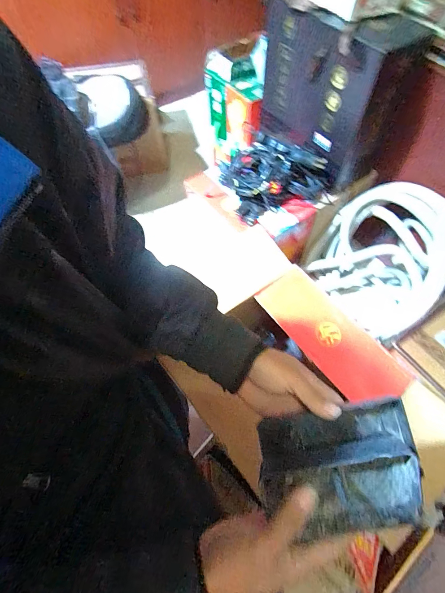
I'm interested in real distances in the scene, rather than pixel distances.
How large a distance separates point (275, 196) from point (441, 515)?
930mm

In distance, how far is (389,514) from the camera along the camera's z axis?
0.290 meters

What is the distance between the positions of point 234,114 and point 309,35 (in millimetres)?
376

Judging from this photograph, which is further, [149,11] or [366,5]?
[149,11]

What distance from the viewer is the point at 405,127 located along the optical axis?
805 millimetres

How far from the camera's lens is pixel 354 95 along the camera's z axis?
691 millimetres

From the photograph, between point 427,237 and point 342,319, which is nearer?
point 342,319

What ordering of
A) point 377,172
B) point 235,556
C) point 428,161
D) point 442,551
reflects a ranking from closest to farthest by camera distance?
point 235,556
point 442,551
point 428,161
point 377,172

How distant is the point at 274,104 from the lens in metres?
0.900

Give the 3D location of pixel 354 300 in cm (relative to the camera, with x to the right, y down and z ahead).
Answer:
(48.2, 1.5, 105.1)

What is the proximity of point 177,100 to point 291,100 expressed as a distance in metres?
0.995

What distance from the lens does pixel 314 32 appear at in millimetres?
672

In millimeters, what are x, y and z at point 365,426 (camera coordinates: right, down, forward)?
(166, 151, 330)

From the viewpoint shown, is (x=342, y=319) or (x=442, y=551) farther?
(x=342, y=319)

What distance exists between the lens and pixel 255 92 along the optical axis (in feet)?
3.098

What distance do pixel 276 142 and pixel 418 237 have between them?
50.3 cm

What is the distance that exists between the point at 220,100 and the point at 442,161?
2.417 ft

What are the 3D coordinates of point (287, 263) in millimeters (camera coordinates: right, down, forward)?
(171, -85, 758)

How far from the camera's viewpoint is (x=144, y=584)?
27.8 cm

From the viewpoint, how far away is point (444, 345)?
1.638 ft

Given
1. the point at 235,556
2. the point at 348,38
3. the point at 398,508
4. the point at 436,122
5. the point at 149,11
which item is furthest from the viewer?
the point at 149,11

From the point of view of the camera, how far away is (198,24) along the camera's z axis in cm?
143.4

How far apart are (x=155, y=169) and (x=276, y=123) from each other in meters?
0.598
